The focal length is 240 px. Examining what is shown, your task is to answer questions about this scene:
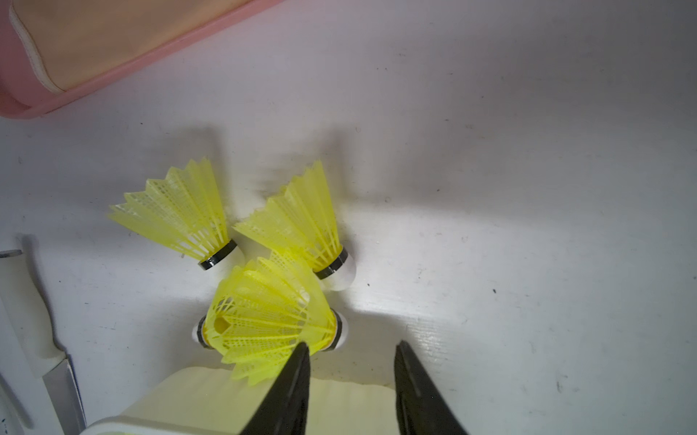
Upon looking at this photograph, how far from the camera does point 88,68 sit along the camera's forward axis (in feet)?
0.59

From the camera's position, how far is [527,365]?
0.17 metres

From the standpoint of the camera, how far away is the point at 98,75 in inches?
7.13

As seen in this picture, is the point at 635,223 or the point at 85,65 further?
the point at 85,65

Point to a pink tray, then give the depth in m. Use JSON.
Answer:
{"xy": [133, 65], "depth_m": 0.180}

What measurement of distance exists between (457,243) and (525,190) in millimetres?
53

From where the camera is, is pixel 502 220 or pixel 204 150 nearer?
pixel 502 220

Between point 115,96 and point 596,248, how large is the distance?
1.182 feet

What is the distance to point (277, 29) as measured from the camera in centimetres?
16.9

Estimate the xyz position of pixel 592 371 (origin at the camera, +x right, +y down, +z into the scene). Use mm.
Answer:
(168, 99, 167)

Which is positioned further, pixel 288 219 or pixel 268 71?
pixel 268 71

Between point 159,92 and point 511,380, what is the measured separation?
1.072 ft

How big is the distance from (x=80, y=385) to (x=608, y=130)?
0.46 meters

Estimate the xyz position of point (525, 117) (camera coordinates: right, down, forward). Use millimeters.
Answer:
(114, -59, 155)

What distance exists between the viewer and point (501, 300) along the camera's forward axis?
0.555ft

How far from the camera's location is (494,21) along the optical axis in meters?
0.15

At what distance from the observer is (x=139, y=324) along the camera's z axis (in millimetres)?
211

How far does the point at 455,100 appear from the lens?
0.16 metres

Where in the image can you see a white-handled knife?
(38, 320)
